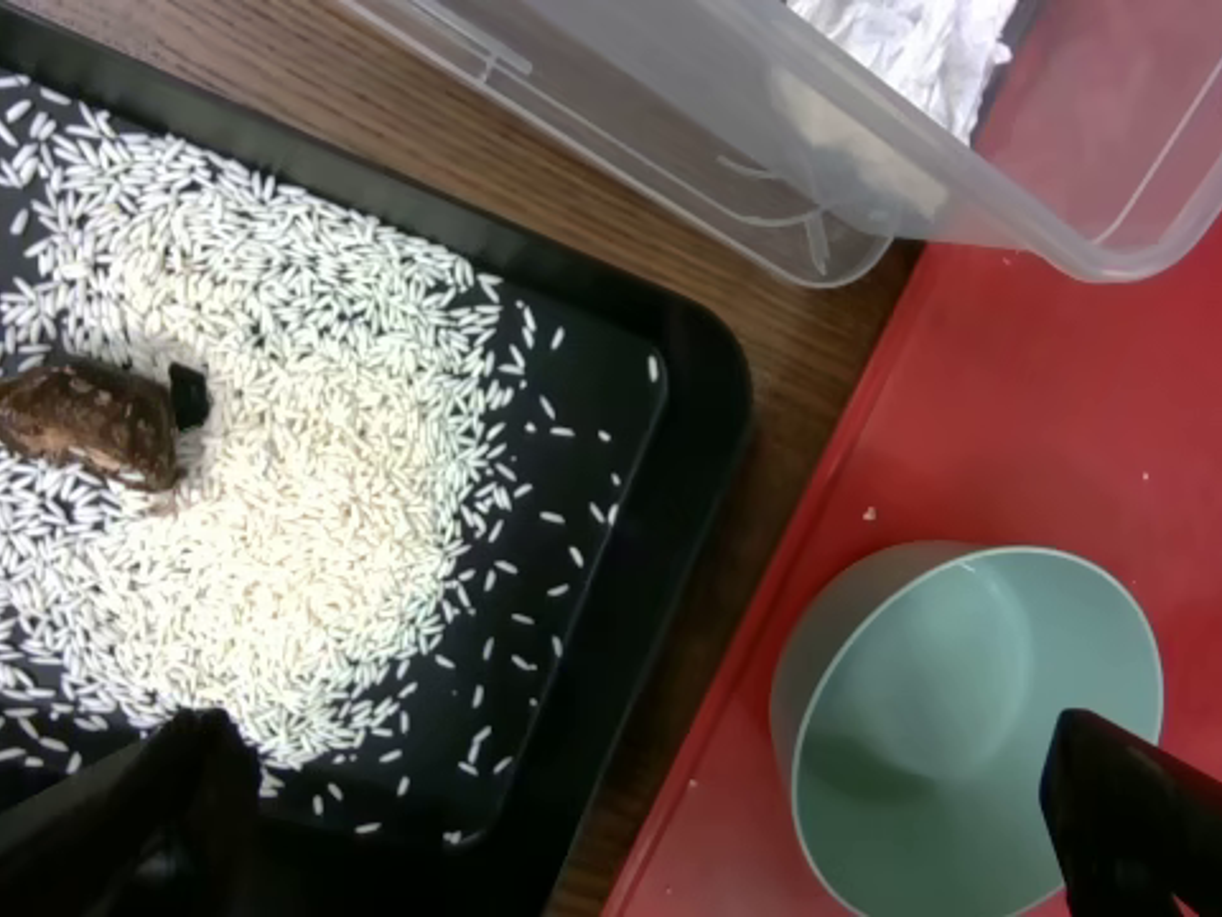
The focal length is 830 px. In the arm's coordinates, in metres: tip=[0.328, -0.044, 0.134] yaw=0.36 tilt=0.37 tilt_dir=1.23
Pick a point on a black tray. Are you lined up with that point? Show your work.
Black tray: at (390, 867)
Spot straight below the gripper: (522, 493)
Gap right in the image ~ -0.040 m
Gap up in the image ~ -0.113 m
Image right, in the arm's axes = (cos(yaw), sin(yaw)) = (cos(0.36), sin(0.36)) = (0.936, 0.352)
Image up, in the arm's axes = (-sin(yaw), cos(yaw)) = (-0.352, 0.936)
Move = gap right * image right + gap up * image up = -0.040 * (0.936, 0.352) + (-0.113) * (-0.352, 0.936) = (0.002, -0.120) m
Target = tip + move = (0.328, -0.044) + (0.002, -0.120) = (0.330, -0.164) m
Distance to move = sqrt(0.002**2 + (-0.120)**2) = 0.120 m
Lined up (within 0.02 m)? 0.120 >= 0.02, so no
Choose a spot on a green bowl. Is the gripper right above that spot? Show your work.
Green bowl: at (963, 638)
Spot straight below the gripper: (522, 493)
Gap right in the image ~ 0.145 m
Gap up in the image ~ -0.055 m
Image right, in the arm's axes = (cos(yaw), sin(yaw)) = (cos(0.36), sin(0.36)) = (0.936, 0.352)
Image up, in the arm's axes = (-sin(yaw), cos(yaw)) = (-0.352, 0.936)
Move = gap right * image right + gap up * image up = 0.145 * (0.936, 0.352) + (-0.055) * (-0.352, 0.936) = (0.155, 0.000) m
Target = tip + move = (0.328, -0.044) + (0.155, 0.000) = (0.483, -0.044) m
Distance to move = sqrt(0.155**2 + 0.000**2) = 0.155 m
Lined up (within 0.02 m)? 0.155 >= 0.02, so no
